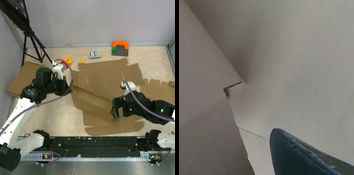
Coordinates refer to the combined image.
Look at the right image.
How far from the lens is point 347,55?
1.040ft

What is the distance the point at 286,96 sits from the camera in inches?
12.54

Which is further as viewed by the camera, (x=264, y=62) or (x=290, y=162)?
(x=264, y=62)

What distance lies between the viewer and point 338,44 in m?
0.316

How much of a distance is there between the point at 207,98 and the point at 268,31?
0.203 m

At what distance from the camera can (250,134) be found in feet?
1.050

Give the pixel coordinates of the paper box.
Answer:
[308, 35]

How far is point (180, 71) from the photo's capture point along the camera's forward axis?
121mm

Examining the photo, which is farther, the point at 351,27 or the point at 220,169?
the point at 351,27

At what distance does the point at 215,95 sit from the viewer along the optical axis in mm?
125

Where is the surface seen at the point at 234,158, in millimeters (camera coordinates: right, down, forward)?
(-15, 33, 130)

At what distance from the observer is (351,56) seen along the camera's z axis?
1.040 feet

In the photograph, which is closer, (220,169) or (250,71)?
(220,169)

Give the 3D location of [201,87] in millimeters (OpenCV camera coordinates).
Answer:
(-29, 0, 124)

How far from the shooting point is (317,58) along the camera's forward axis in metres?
0.317

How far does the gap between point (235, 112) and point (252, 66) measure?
0.182 ft

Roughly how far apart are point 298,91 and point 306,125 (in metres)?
0.038

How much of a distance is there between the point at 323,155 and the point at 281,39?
21.6cm
